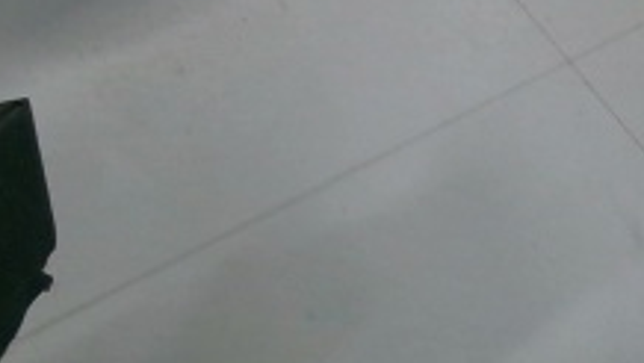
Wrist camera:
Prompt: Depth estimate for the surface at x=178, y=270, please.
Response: That's 133 mm.

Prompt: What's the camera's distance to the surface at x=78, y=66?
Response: Roughly 152 mm from the viewpoint.

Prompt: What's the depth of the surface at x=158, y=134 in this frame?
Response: It's roughly 146 mm from the lens.

